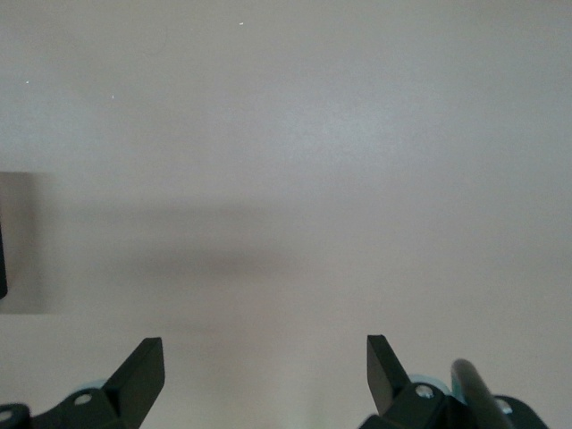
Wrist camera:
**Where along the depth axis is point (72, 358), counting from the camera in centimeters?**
About 63.2 cm

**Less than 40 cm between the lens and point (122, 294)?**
No

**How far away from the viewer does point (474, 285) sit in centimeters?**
About 62.2 cm

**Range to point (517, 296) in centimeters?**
About 62.6 cm

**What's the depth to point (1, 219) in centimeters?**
About 59.0 cm

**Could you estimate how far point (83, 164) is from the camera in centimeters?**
About 57.9 cm

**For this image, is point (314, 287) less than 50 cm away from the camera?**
No

